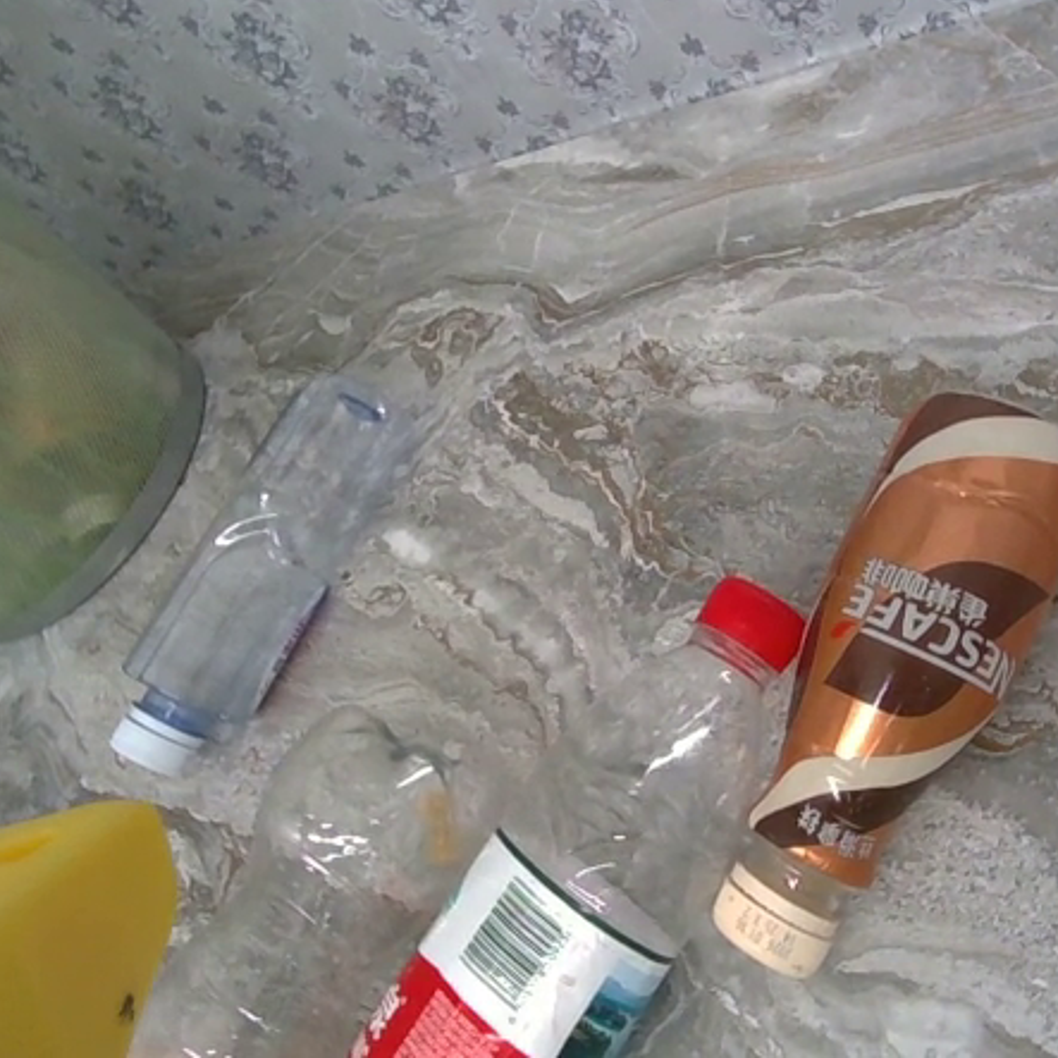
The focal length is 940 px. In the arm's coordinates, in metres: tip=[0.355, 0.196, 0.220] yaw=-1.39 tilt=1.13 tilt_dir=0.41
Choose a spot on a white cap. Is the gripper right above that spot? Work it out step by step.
White cap: pixel (146, 741)
Where the gripper would land: (966, 1031)
Offset right in the image ~ -0.283 m
Offset up in the image ~ 0.113 m
Image right, in the arm's axes = (cos(yaw), sin(yaw)) = (cos(-1.39), sin(-1.39)) = (0.180, -0.984)
Image up, in the arm's axes = (-sin(yaw), cos(yaw)) = (0.984, 0.180)
Move = offset right * image right + offset up * image up = -0.283 * (0.180, -0.984) + 0.113 * (0.984, 0.180) = (0.060, 0.299) m
Target = tip + move = (0.355, 0.196) + (0.060, 0.299) = (0.415, 0.495) m
Distance to move = sqrt(0.060**2 + 0.299**2) = 0.305 m
Lined up (within 0.02 m)? 0.305 >= 0.02, so no
